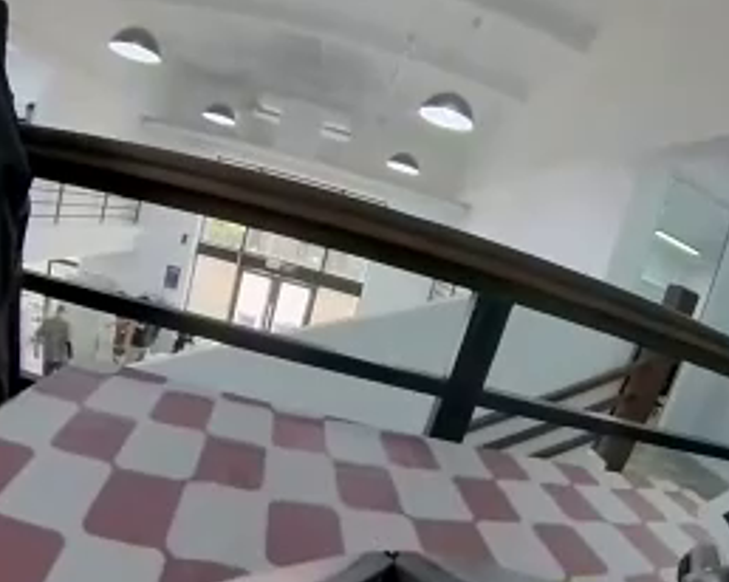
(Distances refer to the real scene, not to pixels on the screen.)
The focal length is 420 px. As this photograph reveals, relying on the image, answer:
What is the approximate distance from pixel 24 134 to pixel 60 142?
0.214 ft

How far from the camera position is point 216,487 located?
1.083 feet

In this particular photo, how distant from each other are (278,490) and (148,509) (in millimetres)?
115

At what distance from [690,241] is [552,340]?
2.19 meters

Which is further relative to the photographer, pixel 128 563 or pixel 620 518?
pixel 620 518

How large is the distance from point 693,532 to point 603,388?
184.5 centimetres

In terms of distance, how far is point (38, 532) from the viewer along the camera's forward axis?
8.57 inches

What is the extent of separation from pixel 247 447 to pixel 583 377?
2108 mm

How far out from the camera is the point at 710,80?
199.4cm

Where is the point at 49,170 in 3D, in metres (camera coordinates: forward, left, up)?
(0.541, 0.454, 0.185)

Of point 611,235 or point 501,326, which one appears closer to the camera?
point 501,326

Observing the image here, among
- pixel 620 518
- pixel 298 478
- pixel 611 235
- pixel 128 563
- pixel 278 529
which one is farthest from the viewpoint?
pixel 611 235

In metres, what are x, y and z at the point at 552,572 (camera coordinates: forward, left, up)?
(0.315, -0.172, -0.254)

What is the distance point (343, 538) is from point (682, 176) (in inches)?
142.19

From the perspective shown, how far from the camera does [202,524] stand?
0.923 feet

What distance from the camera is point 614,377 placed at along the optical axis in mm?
2059

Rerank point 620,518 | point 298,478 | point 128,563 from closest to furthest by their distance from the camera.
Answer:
point 128,563 < point 298,478 < point 620,518

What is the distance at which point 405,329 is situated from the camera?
6.521 ft

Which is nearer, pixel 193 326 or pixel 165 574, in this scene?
pixel 165 574

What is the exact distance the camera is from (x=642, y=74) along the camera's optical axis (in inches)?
103.89

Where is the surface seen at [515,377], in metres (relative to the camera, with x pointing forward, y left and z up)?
(2.006, -0.754, -0.420)

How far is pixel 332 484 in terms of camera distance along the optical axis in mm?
381

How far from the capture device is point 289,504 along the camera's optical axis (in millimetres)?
336
